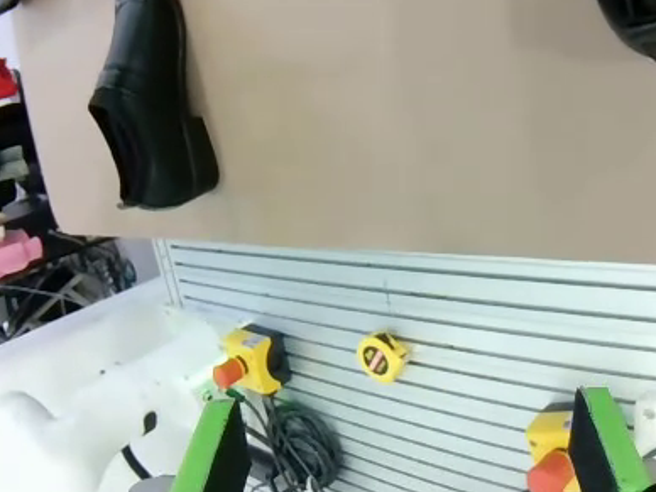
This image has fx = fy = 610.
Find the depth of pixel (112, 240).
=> The picture puts pixel (112, 240) at a depth of 3.051 metres.
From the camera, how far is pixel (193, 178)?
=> Relative to the camera, pixel (193, 178) sits at a depth of 0.594 metres.
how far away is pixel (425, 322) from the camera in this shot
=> From the viewpoint of this photo, pixel (425, 322) is 0.682 metres away.
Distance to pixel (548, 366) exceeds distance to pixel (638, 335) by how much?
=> The front-to-back separation from pixel (638, 335) back to pixel (548, 366) is 0.080 metres.
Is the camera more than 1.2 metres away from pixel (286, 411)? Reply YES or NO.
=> NO.
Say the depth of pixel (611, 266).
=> The z-distance from the camera to pixel (611, 266) is 0.503 metres.
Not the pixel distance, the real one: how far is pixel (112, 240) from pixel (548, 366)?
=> The segment joining pixel (112, 240) and pixel (548, 366) has a length of 2.808 metres.
